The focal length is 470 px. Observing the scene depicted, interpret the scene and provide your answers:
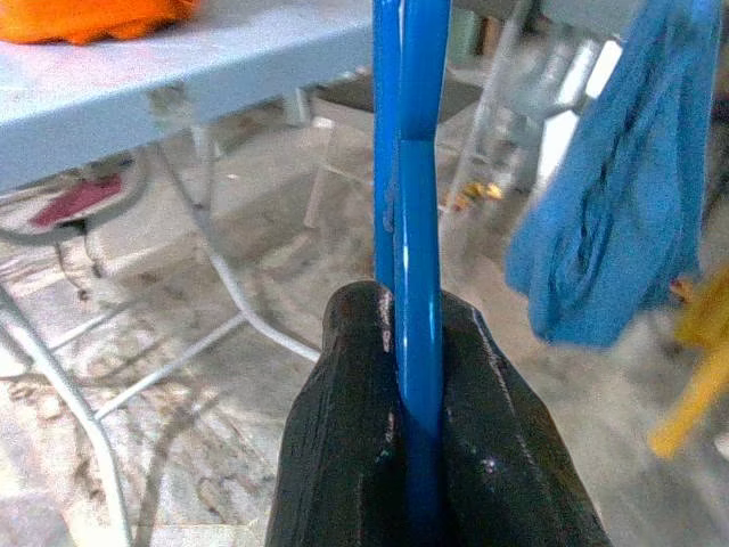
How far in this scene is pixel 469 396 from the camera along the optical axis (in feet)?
0.202

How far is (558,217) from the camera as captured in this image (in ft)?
1.642

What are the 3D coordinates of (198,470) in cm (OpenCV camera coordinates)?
(-31.2, 36.4, 85.0)

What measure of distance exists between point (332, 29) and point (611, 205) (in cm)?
33.2

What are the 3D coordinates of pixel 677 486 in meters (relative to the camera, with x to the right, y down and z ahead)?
(0.565, 0.394, 0.852)

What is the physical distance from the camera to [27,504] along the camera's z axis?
811mm

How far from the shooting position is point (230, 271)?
911 mm

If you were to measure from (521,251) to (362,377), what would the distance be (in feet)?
1.808

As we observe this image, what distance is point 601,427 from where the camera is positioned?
929 millimetres

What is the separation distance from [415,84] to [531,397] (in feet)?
0.154

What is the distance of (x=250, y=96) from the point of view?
397 millimetres

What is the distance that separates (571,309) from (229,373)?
0.722m

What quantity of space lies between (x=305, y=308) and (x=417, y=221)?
3.585 feet

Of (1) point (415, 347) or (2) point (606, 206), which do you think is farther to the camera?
(2) point (606, 206)

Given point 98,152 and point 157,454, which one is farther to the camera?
point 157,454

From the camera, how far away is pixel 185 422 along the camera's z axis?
0.918 meters

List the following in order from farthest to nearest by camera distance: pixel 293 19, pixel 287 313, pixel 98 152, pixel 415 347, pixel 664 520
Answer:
pixel 287 313 → pixel 664 520 → pixel 293 19 → pixel 98 152 → pixel 415 347

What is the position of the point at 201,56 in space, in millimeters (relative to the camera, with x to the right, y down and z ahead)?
(-138, -176, 381)

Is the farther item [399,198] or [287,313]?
[287,313]

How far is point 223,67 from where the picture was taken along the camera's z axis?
1.217ft

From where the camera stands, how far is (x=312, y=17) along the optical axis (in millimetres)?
485

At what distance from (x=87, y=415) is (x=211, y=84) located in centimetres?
64.9

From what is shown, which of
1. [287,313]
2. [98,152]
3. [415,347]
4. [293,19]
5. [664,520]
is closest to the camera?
[415,347]
